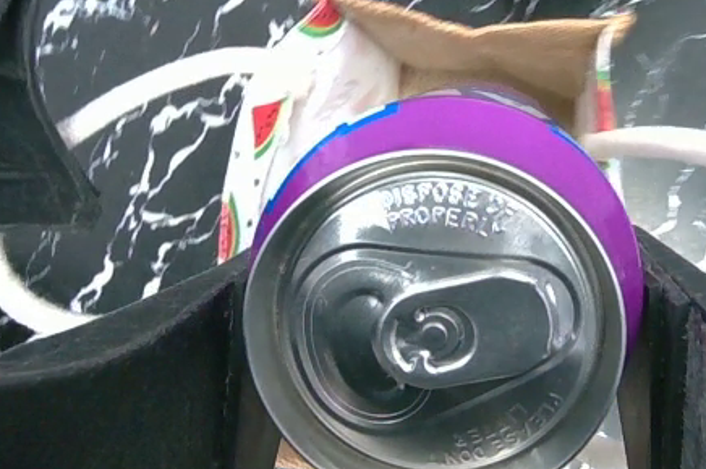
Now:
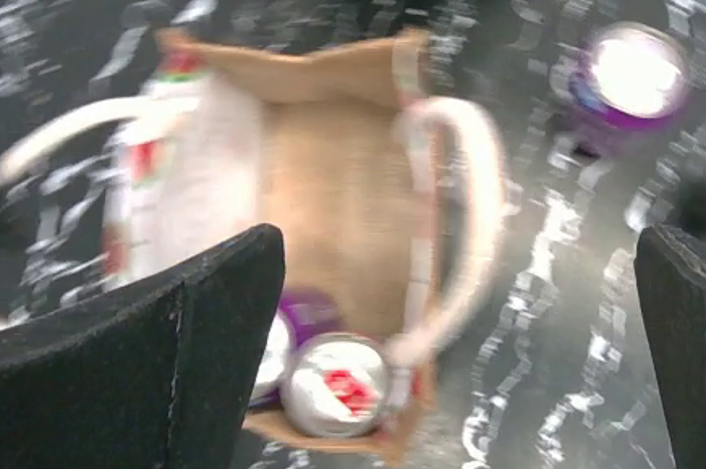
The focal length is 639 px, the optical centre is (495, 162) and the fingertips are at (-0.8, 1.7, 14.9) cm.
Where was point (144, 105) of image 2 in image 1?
[268, 59]
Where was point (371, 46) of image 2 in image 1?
[558, 25]
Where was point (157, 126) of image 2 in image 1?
[279, 88]
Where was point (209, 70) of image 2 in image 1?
[345, 24]
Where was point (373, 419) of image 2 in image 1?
out of view
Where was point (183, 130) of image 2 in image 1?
[307, 91]
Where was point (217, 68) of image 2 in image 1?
[353, 23]
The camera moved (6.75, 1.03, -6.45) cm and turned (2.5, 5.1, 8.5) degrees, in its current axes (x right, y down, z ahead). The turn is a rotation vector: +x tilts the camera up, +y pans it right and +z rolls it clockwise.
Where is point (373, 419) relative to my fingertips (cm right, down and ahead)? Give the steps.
In image 1: out of view, so can't triangulate
Depth by eye ≈ 31.4 cm
Right of the camera = (x - centre x) * depth / focal length = (373 - 495) * 31.4 / 639 = -6.0 cm
Down from the camera = (y - centre y) * depth / focal length = (419 - 162) * 31.4 / 639 = 12.6 cm
Offset = (right, down, depth) - fingertips = (-6.0, 12.6, 31.4) - (-0.8, 1.7, 14.9) = (-5.2, 10.9, 16.5) cm
Between the fingers? no
